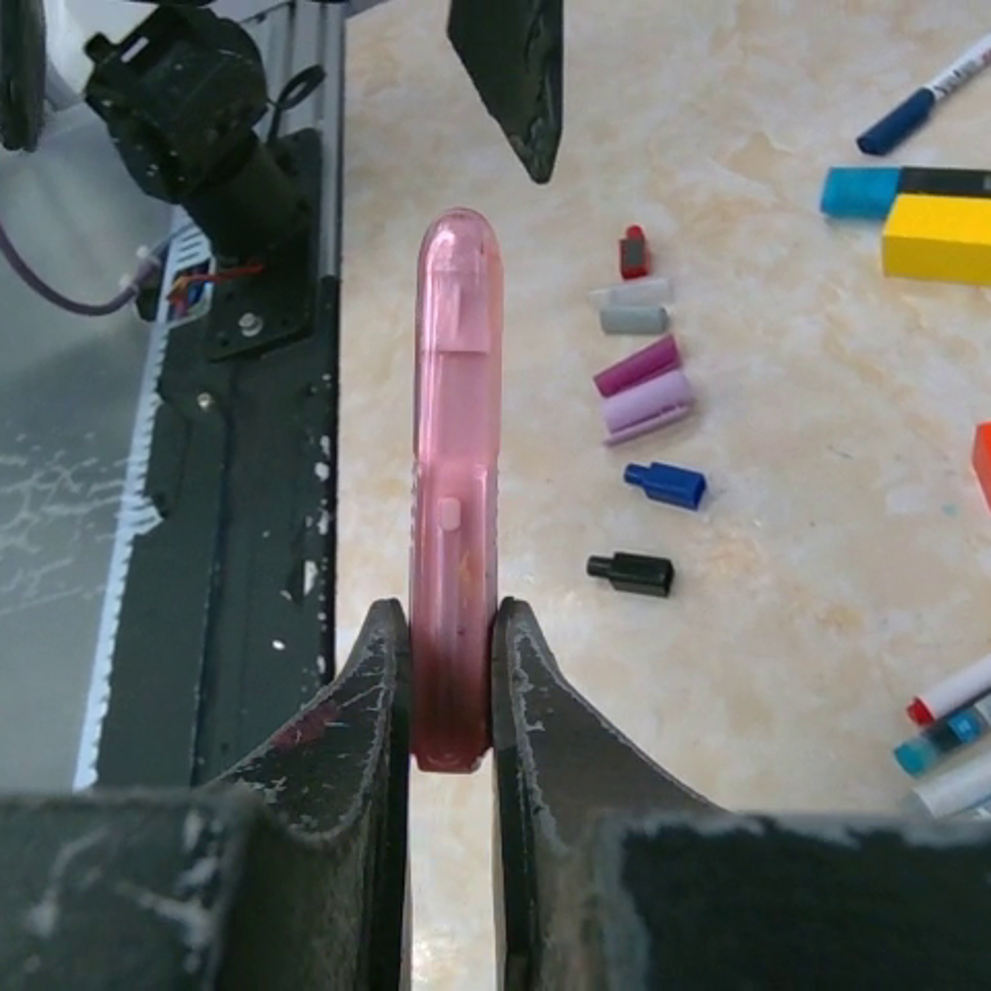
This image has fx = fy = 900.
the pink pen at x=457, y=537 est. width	1.2 cm.
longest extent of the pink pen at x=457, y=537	8.3 cm.
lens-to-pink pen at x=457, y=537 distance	12.7 cm.
